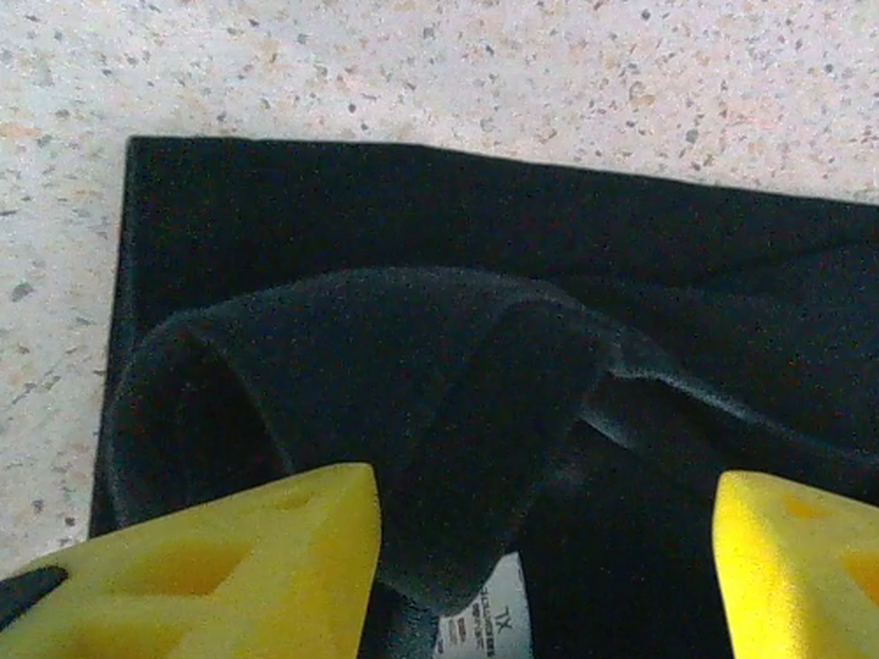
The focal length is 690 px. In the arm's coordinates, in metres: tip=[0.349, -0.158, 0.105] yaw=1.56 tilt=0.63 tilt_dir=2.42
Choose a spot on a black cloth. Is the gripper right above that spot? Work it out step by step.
Black cloth: at (549, 350)
Where the gripper would land: (485, 456)
Offset right in the picture ≈ 0.015 m
Offset up in the picture ≈ 0.016 m
Picture right, in the arm's axes = (cos(yaw), sin(yaw)) = (cos(1.56), sin(1.56)) = (0.011, 1.000)
Picture up, in the arm's axes = (-sin(yaw), cos(yaw)) = (-1.000, 0.011)
Move = offset right × picture right + offset up × picture up = 0.015 × (0.011, 1.000) + 0.016 × (-1.000, 0.011) = (-0.016, 0.015) m
New position = tip + move = (0.349, -0.158) + (-0.016, 0.015) = (0.333, -0.143) m
Length of the move = √((-0.016)² + 0.015²) = 0.022 m
Lined up (within 0.02 m)? 0.022 ≥ 0.02, so no
